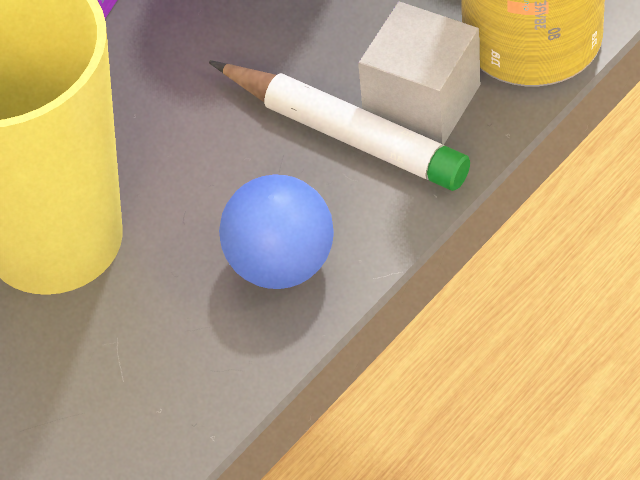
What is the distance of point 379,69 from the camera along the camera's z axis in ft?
2.537

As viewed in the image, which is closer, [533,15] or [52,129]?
[52,129]

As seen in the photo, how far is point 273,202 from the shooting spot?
732 mm

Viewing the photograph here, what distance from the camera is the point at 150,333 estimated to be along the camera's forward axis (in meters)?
0.752

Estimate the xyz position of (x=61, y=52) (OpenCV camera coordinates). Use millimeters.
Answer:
(-89, -64, 737)

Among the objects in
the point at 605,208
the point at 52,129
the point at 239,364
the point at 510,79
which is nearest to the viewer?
the point at 52,129

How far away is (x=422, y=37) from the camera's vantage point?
78.0 cm

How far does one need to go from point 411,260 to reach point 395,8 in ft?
0.316

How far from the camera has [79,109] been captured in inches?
27.05

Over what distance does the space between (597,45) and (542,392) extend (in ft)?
2.316

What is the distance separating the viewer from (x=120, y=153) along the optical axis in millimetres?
801

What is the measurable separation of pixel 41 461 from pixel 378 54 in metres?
0.190

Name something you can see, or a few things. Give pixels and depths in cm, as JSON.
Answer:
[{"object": "ball", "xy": [276, 231], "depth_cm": 73.0}, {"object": "block", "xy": [421, 71], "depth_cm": 77.1}]

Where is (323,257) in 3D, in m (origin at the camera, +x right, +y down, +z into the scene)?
(0.001, 0.006, 0.743)

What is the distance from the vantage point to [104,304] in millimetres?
761

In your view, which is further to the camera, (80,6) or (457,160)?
(457,160)

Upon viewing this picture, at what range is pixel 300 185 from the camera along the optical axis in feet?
2.431

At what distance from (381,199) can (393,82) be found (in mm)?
43
